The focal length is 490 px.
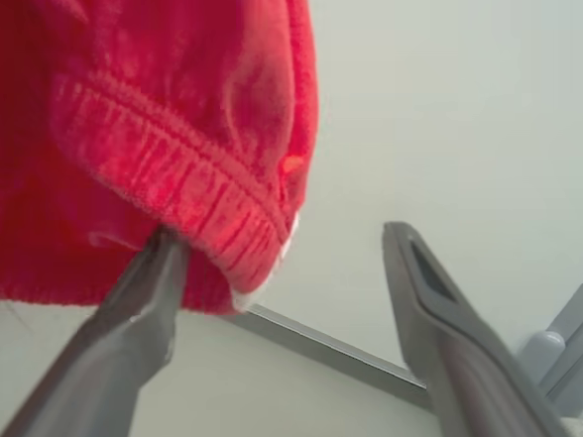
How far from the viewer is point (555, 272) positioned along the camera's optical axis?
608 millimetres

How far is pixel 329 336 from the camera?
0.741 metres

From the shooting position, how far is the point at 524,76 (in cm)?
53.8

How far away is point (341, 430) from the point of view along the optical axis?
0.678 m

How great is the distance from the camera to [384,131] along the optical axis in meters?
0.599

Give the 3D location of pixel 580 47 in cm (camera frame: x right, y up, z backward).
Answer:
(29.5, 17.5, -51.4)

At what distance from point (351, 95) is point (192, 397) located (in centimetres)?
44.9

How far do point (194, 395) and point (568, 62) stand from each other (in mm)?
602

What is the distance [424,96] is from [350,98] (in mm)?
85

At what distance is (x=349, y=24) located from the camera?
1.841 ft

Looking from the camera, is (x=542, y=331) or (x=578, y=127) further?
(x=542, y=331)

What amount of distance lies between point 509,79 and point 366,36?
161 millimetres

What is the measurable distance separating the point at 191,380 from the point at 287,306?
175 mm

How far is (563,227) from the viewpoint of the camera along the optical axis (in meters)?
0.586

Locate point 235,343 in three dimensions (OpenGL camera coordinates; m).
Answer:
(-0.089, -0.199, -0.769)

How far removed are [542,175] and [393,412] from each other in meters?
0.397

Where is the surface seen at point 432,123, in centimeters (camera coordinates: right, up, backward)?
(16.4, 11.0, -58.0)

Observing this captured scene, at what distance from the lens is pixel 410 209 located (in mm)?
628

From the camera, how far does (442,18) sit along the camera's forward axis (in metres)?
0.534
